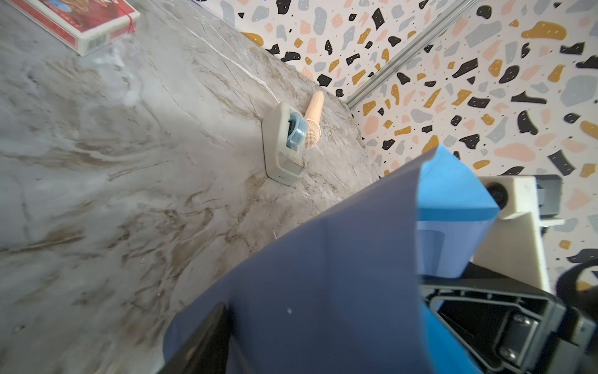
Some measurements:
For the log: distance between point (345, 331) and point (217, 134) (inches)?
11

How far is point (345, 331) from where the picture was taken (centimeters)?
6

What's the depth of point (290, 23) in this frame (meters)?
0.48

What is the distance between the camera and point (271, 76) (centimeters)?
44

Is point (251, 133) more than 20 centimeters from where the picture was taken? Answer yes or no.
yes

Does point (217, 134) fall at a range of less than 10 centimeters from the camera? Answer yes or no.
no

